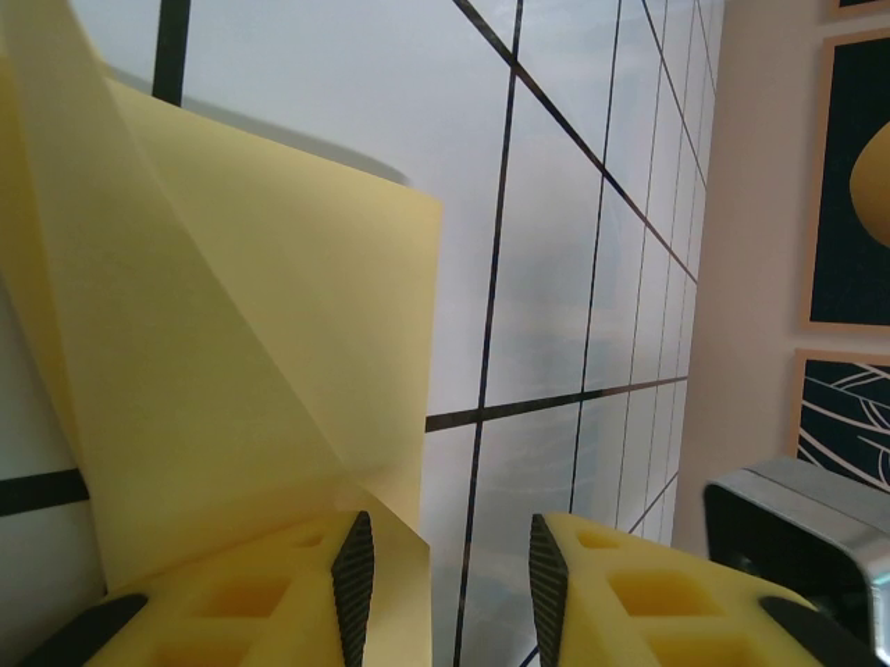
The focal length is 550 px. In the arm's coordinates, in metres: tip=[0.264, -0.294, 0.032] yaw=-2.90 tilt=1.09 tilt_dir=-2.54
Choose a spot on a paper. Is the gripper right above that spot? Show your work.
Paper: at (220, 288)
Where the gripper would land: (362, 512)
Offset right in the picture ~ -0.028 m
Offset up in the picture ~ 0.043 m
Picture right, in the arm's axes = (cos(yaw), sin(yaw)) = (cos(-2.90), sin(-2.90)) = (-0.971, -0.239)
Picture up, in the arm's axes = (-sin(yaw), cos(yaw)) = (0.239, -0.971)
Move = offset right * picture right + offset up * picture up = -0.028 * (-0.971, -0.239) + 0.043 * (0.239, -0.971) = (0.037, -0.035) m
Goal = tip + move = (0.264, -0.294) + (0.037, -0.035) = (0.301, -0.329) m
Length of the move = sqrt(0.037**2 + (-0.035)**2) = 0.051 m
Lined up (within 0.02 m)? 0.051 >= 0.02, so no
